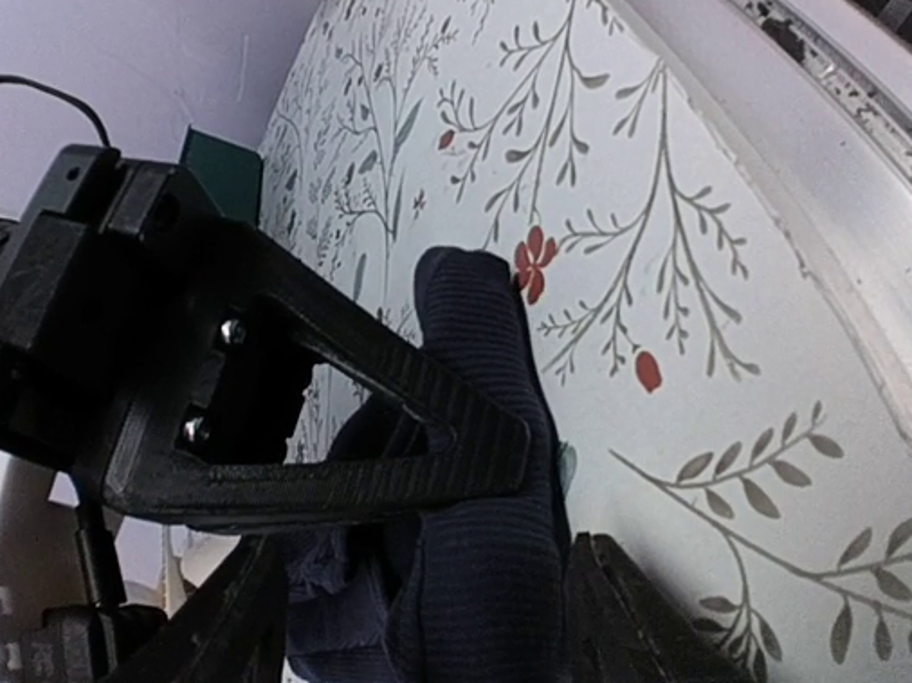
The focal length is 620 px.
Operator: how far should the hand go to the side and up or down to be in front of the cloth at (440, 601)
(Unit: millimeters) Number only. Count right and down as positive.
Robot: (2, 15)
